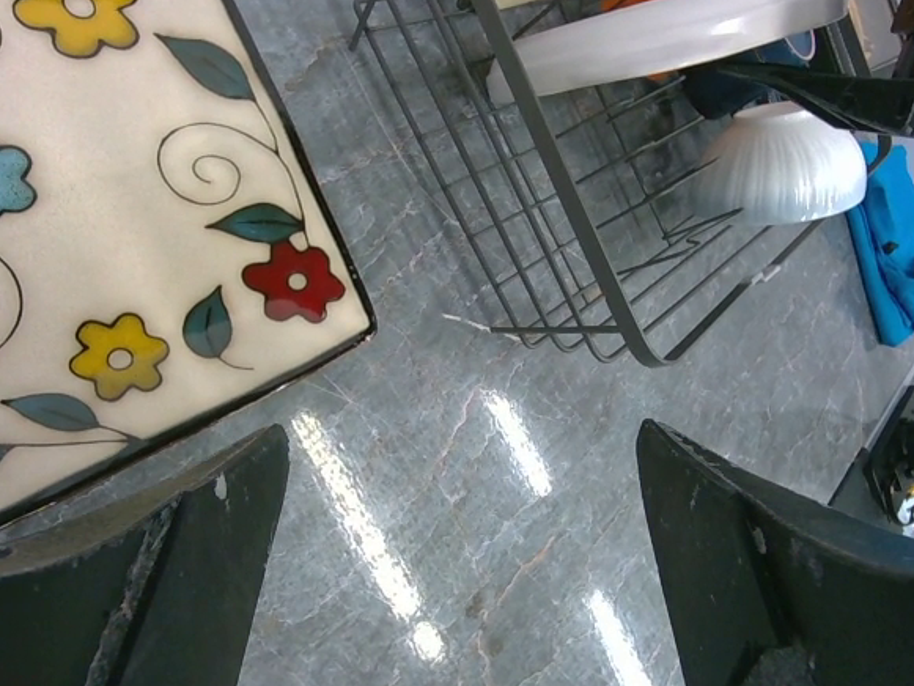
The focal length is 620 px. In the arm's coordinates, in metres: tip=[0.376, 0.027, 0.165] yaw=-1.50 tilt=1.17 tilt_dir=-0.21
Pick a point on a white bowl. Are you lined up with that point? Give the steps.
White bowl: pixel (785, 167)
Where the gripper would land if it went straight down: (272, 464)
Gap right in the picture ~ 0.297 m
Gap up in the picture ~ 0.196 m
Picture right, in the arm's axes = (cos(yaw), sin(yaw)) = (cos(-1.50), sin(-1.50)) = (0.071, -0.997)
Picture up, in the arm's axes = (-sin(yaw), cos(yaw)) = (0.997, 0.071)
Move = gap right * picture right + gap up * picture up = 0.297 * (0.071, -0.997) + 0.196 * (0.997, 0.071) = (0.216, -0.282) m
Goal = tip + move = (0.376, 0.027) + (0.216, -0.282) = (0.592, -0.255) m
Distance to move = sqrt(0.216**2 + (-0.282)**2) = 0.355 m
Lined up (within 0.02 m)? 0.355 >= 0.02, so no
